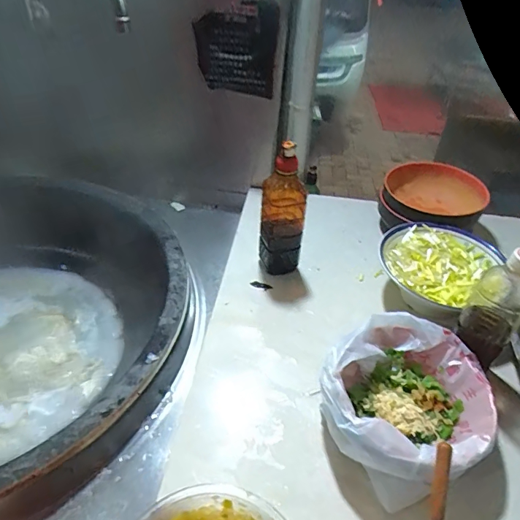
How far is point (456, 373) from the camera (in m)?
0.46
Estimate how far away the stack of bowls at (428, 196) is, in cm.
78.9
